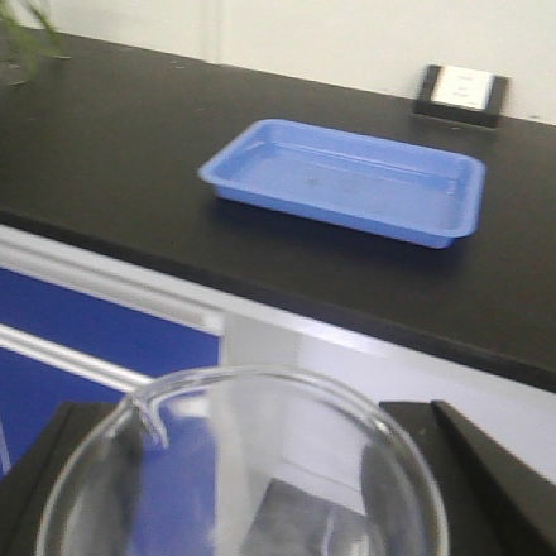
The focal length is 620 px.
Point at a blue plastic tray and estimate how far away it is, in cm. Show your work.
Pixel: (411, 193)
Edge pixels: (216, 155), (479, 207)
Size in pixels = √((479 − 216)² + (207 − 155)²) = 268 px
Real size ≈ 33.3 cm
Distance = focal length × real size / size in pixels = 620 × 33.3 / 268 = 77.0 cm
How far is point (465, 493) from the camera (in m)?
0.095
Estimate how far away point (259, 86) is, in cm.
118.9
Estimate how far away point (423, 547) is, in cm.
8.7
